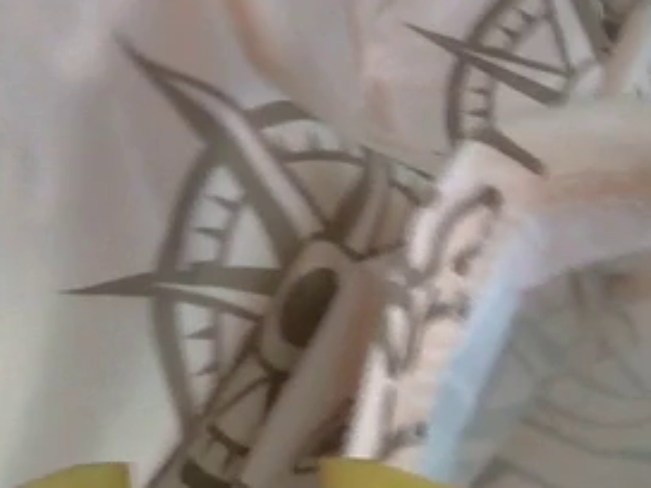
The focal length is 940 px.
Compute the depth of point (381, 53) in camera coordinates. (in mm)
It's 209 mm away.

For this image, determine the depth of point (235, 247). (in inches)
The depth is 6.8 in.

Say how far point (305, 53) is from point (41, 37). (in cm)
roughly 6.0 cm

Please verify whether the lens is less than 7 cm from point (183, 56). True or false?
false

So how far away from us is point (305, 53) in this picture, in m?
Roughly 0.193 m from the viewpoint.

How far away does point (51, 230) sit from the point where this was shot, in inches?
Point (51, 230) sits about 6.1 in away.

